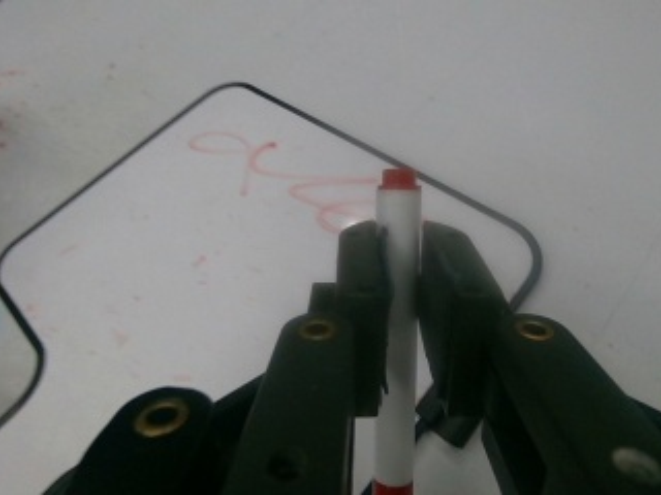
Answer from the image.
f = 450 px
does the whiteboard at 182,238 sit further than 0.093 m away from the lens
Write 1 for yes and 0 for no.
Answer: 1
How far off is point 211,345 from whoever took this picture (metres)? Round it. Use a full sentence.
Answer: The distance between the lens and point 211,345 is 0.17 m.
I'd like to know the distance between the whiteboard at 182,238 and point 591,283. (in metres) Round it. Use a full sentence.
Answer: The segment joining the whiteboard at 182,238 and point 591,283 has a length of 0.17 m.
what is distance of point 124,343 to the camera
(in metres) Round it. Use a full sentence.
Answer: The depth of point 124,343 is 0.18 m.
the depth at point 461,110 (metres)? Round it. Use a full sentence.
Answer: The range from the camera to point 461,110 is 0.22 m.
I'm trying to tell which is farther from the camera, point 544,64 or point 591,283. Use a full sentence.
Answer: Out of point 544,64 and point 591,283, the one further from the camera is point 544,64.
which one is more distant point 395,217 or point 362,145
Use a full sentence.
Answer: Between point 362,145 and point 395,217, the one that lies farther from the camera is point 362,145.
